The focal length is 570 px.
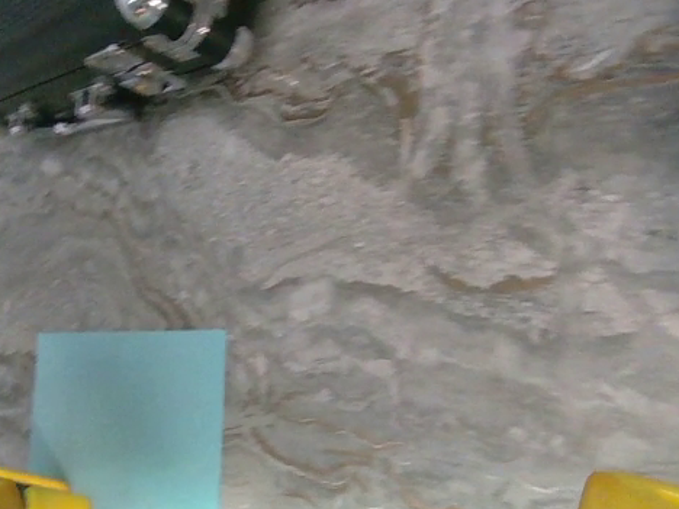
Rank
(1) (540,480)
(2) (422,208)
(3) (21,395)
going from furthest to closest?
(3) (21,395) → (2) (422,208) → (1) (540,480)

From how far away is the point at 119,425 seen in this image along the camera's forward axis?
296 mm

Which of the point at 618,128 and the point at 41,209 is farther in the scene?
the point at 41,209

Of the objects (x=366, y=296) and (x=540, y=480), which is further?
(x=366, y=296)

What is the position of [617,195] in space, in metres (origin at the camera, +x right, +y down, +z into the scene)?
(0.077, -0.016, 0.163)

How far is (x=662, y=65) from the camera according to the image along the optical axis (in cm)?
16.2

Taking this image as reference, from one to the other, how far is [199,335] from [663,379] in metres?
0.190

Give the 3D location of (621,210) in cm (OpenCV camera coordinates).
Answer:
(7.7, -1.2, 16.2)

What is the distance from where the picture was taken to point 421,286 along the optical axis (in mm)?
196

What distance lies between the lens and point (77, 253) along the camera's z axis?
35.4 cm

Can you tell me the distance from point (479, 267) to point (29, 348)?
0.332 m

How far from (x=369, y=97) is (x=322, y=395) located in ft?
0.380

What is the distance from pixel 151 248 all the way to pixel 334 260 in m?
0.128

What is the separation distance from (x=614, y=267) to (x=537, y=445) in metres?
0.055

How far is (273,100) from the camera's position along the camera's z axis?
0.258 m

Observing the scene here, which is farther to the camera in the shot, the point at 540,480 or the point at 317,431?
the point at 317,431

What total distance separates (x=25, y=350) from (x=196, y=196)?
206 millimetres

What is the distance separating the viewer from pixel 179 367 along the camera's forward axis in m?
0.271

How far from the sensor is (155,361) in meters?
0.283

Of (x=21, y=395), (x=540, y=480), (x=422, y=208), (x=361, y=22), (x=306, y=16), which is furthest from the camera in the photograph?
(x=21, y=395)

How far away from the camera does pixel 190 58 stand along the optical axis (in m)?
0.248

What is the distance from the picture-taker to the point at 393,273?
0.204 meters

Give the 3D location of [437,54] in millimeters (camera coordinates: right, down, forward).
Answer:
(34, -71, 208)
